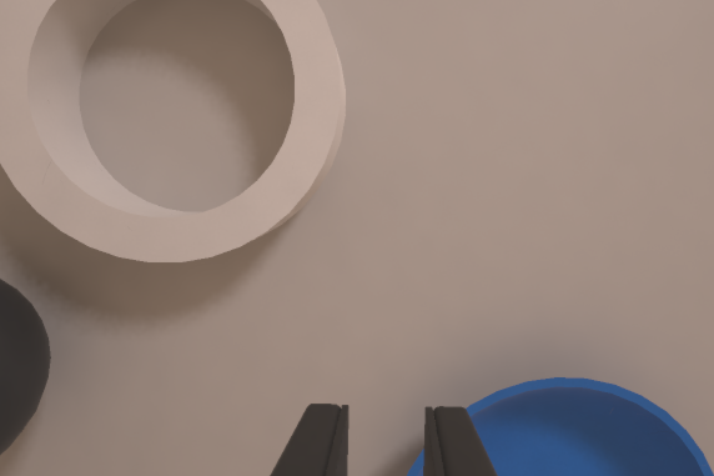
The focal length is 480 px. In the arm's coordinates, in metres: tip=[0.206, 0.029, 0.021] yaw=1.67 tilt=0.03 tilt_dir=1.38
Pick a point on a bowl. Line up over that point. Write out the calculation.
Bowl: pixel (586, 465)
Going straight down, the gripper lands at: (383, 349)
Error right in the image ≈ 0.072 m
Error up in the image ≈ -0.039 m
Image right, in the arm's axes = (cos(yaw), sin(yaw)) = (cos(1.67), sin(1.67)) = (-0.099, 0.995)
Image up, in the arm's axes = (-sin(yaw), cos(yaw)) = (-0.995, -0.099)
Move = error right × image right + error up × image up = 0.072 × (-0.099, 0.995) + (-0.039) × (-0.995, -0.099) = (0.032, 0.076) m
New position = tip + move = (0.206, 0.029) + (0.032, 0.076) = (0.238, 0.105) m
Distance to move = √(0.032² + 0.076²) = 0.082 m
Lined up already (within 0.02 m)? 0.082 ≥ 0.02, so no
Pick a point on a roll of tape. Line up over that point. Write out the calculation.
Roll of tape: pixel (61, 36)
Going straight down, the gripper lands at: (383, 349)
Error right in the image ≈ -0.100 m
Error up in the image ≈ 0.101 m
Image right, in the arm's axes = (cos(yaw), sin(yaw)) = (cos(1.67), sin(1.67)) = (-0.099, 0.995)
Image up, in the arm's axes = (-sin(yaw), cos(yaw)) = (-0.995, -0.099)
Move = error right × image right + error up × image up = -0.100 × (-0.099, 0.995) + 0.101 × (-0.995, -0.099) = (-0.091, -0.109) m
New position = tip + move = (0.206, 0.029) + (-0.091, -0.109) = (0.115, -0.080) m
Distance to move = √((-0.091)² + (-0.109)²) = 0.142 m
Lined up already (within 0.02 m)? 0.142 ≥ 0.02, so no
